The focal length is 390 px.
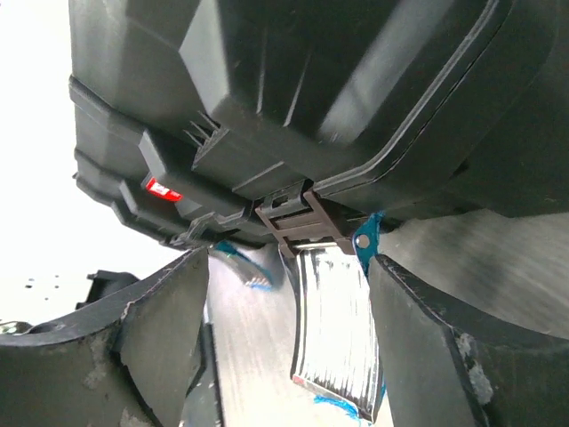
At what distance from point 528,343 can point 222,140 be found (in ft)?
0.46

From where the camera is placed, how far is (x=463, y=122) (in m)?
0.10

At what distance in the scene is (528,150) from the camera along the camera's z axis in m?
0.13

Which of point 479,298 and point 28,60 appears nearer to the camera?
point 479,298

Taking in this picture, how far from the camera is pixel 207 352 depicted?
1.579 ft

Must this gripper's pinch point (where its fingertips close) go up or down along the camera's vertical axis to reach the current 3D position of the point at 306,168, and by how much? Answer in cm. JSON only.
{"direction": "up", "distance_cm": 3.3}

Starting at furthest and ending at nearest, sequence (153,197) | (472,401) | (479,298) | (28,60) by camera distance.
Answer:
1. (28,60)
2. (153,197)
3. (479,298)
4. (472,401)

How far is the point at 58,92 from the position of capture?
2.201 feet

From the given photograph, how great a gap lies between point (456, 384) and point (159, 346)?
6.9 centimetres

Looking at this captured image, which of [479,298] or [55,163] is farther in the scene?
[55,163]

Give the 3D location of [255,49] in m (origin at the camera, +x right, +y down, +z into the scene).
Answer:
(-0.008, -0.043, 0.101)

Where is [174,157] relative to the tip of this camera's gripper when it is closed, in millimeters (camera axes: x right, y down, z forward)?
(-56, -46, 47)

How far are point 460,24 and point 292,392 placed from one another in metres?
0.28

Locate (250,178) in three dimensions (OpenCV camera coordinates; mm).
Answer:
(-17, -18, 193)

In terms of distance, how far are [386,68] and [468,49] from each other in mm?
20

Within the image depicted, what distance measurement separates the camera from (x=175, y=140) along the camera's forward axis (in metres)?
0.20

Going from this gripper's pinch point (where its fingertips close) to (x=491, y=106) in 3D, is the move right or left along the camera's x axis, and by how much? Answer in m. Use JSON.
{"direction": "right", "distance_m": 0.055}

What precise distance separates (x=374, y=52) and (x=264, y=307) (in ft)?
1.07

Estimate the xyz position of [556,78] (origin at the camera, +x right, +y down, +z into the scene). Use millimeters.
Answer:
(83, -41, 114)

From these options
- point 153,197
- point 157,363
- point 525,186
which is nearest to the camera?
point 157,363

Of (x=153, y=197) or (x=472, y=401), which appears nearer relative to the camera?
(x=472, y=401)

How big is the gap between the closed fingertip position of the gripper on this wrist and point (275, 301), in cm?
23.8

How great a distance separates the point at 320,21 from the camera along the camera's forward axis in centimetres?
9.7

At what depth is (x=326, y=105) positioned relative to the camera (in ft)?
0.36

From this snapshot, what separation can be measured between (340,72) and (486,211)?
13.4cm

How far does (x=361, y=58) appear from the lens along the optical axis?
4.01 inches

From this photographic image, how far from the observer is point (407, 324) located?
0.09 m
